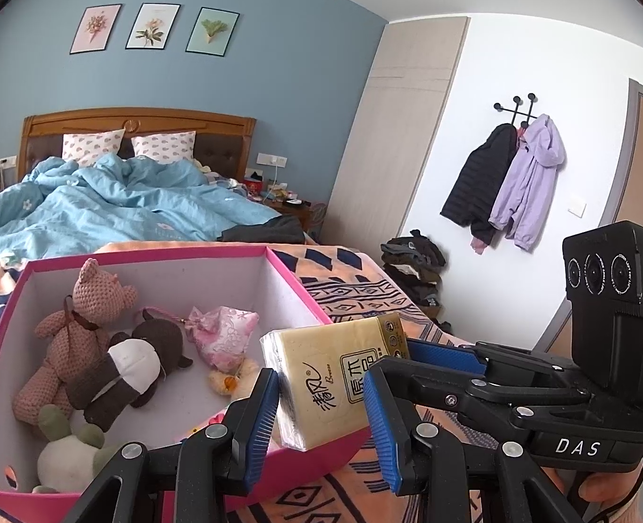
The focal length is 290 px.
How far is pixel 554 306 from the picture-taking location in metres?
1.085

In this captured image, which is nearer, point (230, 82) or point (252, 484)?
point (252, 484)

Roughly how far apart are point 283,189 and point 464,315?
5.194ft

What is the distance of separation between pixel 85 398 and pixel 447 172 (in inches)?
74.72

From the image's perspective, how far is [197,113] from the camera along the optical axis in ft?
5.629

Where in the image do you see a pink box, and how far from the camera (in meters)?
[152,255], 0.275 meters

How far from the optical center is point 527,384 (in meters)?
0.129

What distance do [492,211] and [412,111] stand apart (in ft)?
3.323

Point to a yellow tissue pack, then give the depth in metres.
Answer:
(327,384), 0.114 metres

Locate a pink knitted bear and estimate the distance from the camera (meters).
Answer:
[85,319], 0.202 meters

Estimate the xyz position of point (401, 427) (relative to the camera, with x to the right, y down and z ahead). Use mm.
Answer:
(24, 48, 74)

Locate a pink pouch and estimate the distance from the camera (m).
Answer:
[225,333], 0.272 m

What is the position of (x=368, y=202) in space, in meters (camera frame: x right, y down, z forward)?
(0.359, -0.461, 2.206)

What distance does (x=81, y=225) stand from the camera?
0.697 metres

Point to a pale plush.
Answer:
(69, 456)

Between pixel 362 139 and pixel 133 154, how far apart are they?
171.8cm

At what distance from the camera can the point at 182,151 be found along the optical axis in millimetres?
1610

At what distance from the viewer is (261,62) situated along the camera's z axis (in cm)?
176.4

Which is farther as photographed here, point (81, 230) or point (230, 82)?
point (230, 82)

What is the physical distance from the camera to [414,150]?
183.7 centimetres

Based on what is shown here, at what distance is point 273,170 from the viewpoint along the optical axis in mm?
2238

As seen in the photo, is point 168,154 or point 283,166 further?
point 283,166
